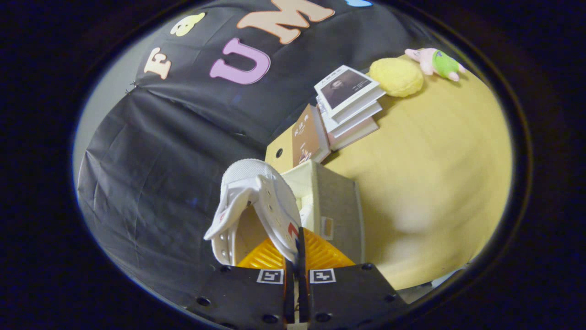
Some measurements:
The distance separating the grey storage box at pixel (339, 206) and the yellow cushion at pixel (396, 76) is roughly 401 millimeters.
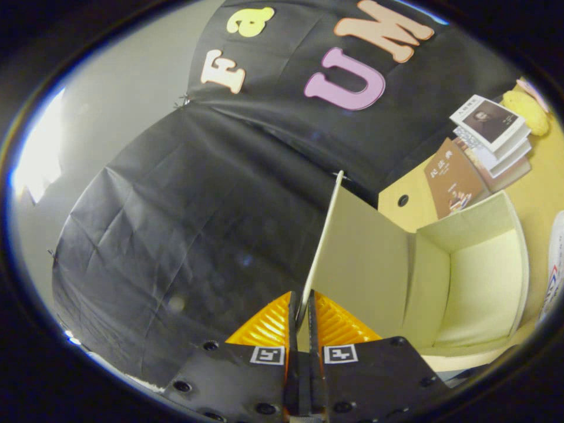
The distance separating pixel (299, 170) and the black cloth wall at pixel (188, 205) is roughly 556 millimeters.
